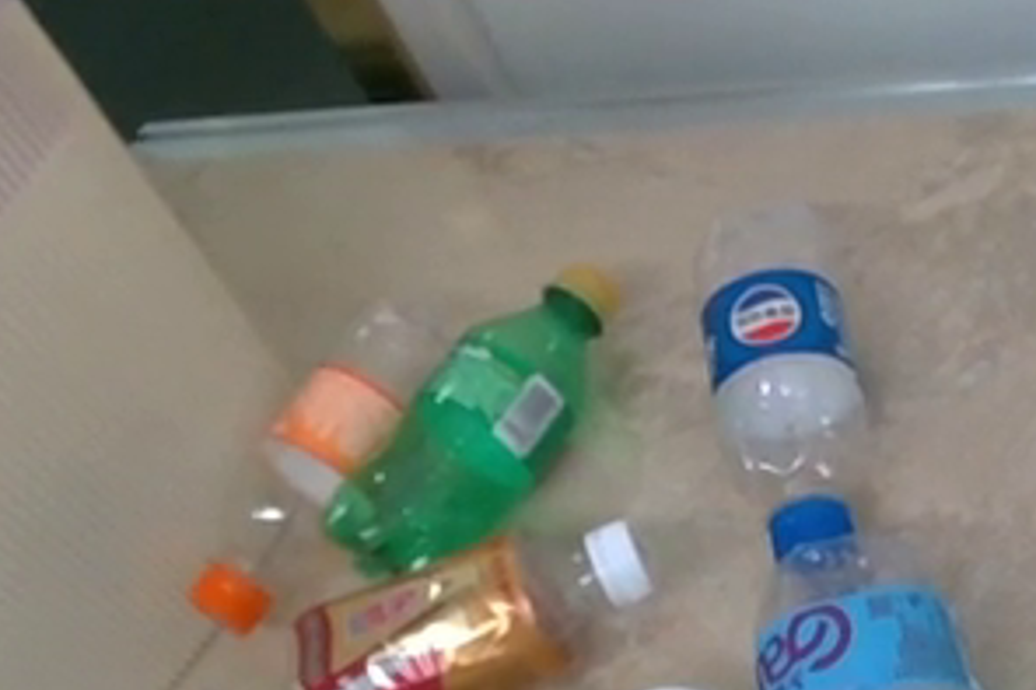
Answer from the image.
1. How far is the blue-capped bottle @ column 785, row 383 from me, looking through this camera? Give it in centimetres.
It's 50.6 centimetres away.
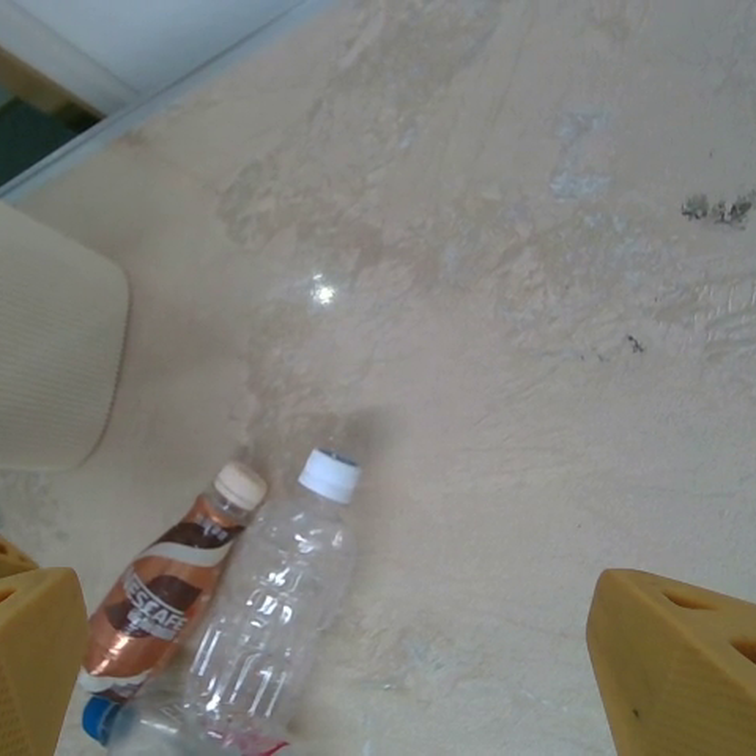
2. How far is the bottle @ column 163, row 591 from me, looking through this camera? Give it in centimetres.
It's 38.0 centimetres away.
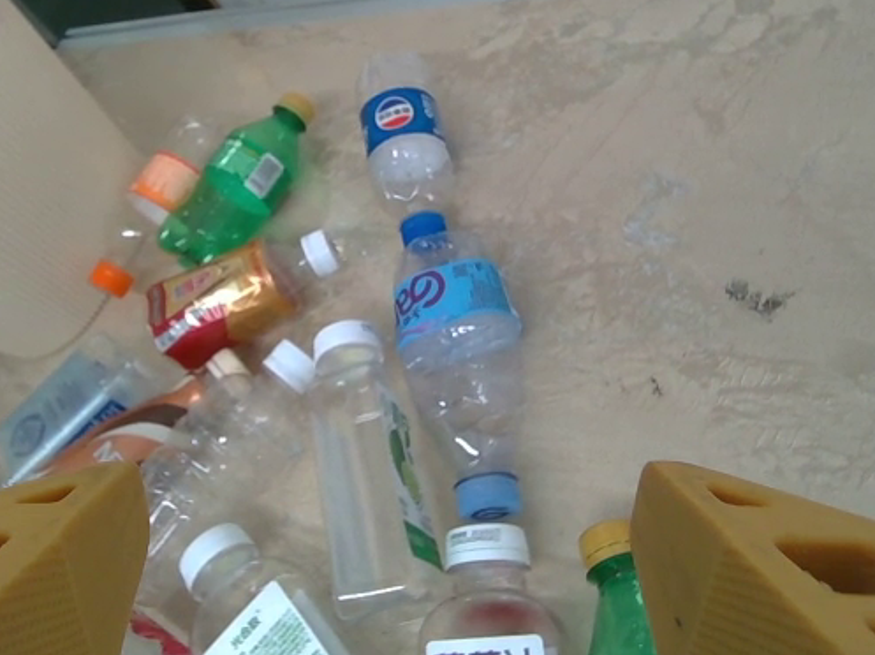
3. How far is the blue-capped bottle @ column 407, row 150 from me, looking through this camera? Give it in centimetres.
It's 46.4 centimetres away.
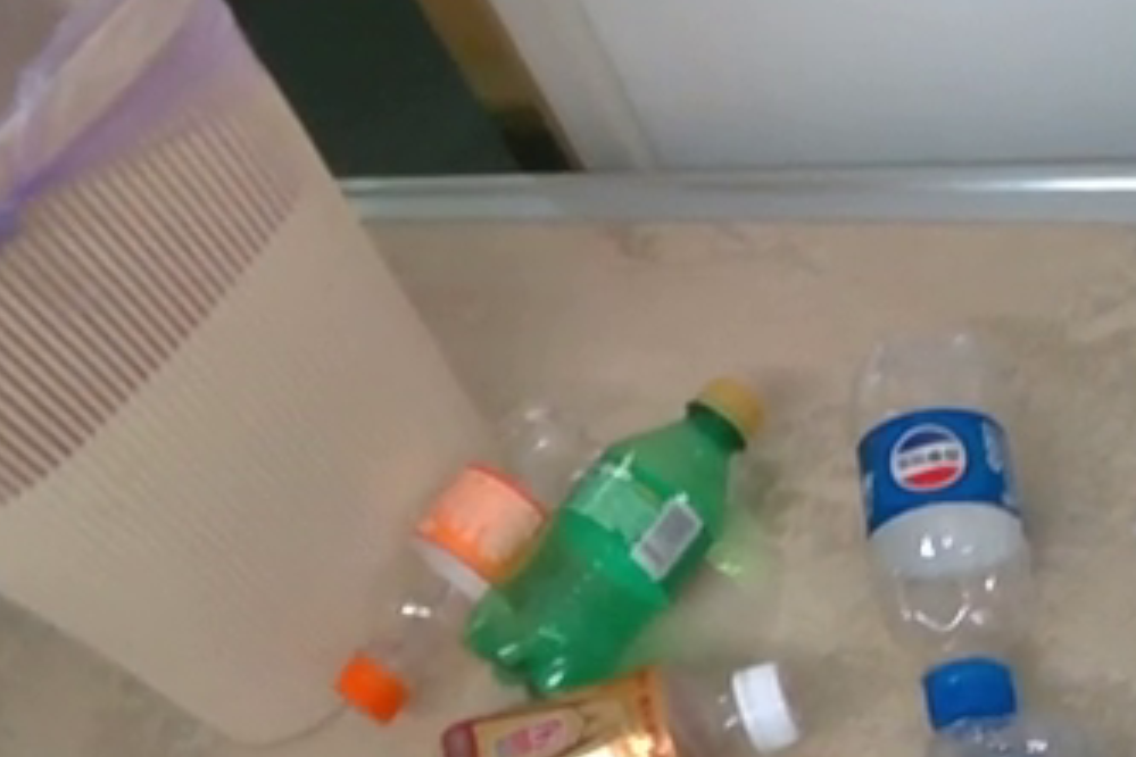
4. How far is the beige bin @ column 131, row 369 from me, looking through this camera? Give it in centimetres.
It's 47.9 centimetres away.
